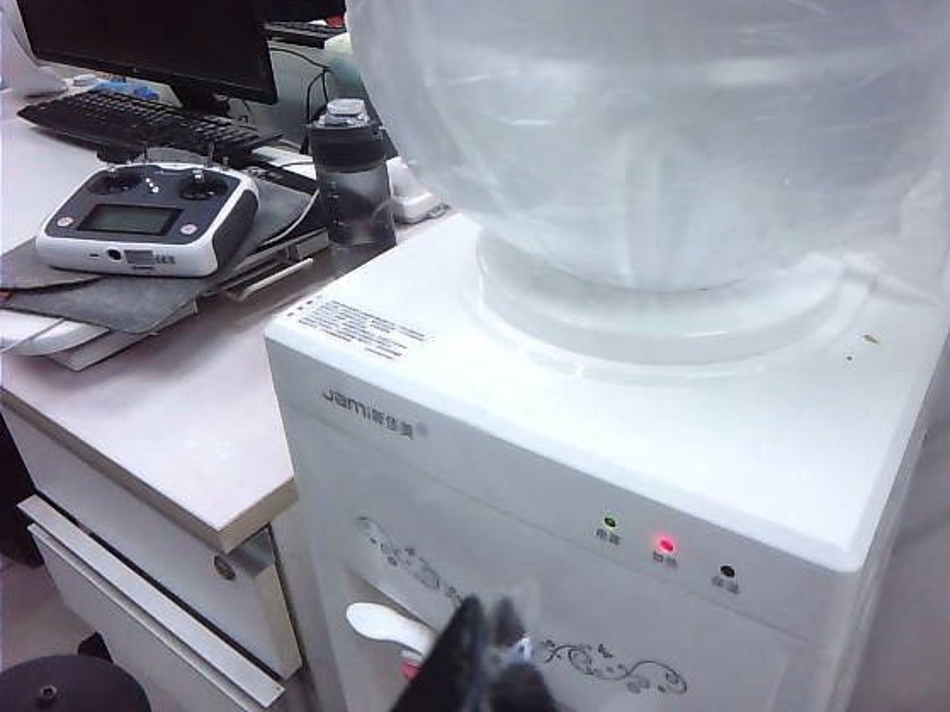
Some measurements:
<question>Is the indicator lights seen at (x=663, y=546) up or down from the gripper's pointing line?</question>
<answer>down</answer>
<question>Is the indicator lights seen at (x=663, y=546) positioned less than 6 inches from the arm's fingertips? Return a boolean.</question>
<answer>false</answer>
